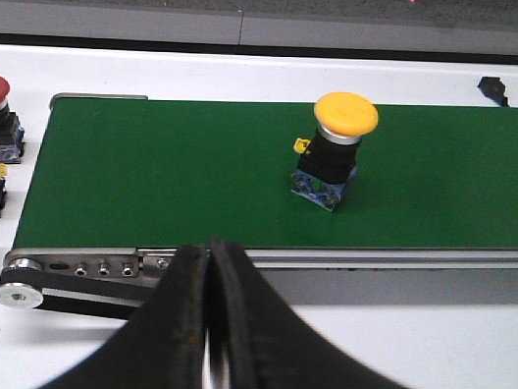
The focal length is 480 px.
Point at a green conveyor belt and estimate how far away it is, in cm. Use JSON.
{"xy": [133, 172], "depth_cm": 34.5}
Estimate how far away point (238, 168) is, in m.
0.35
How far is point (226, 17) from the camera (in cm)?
55.2
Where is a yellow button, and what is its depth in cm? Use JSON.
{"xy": [343, 112], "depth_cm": 28.8}
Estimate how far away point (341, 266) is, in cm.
31.8
